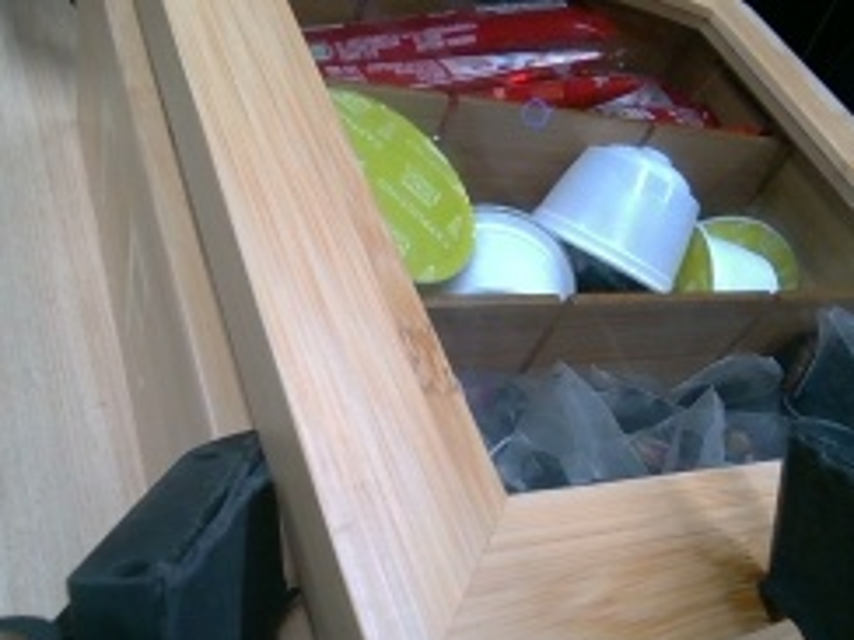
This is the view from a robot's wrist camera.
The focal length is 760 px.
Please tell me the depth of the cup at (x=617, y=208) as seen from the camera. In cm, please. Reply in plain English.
The cup at (x=617, y=208) sits about 20.7 cm away.

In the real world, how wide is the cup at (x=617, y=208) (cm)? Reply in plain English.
4.0 cm

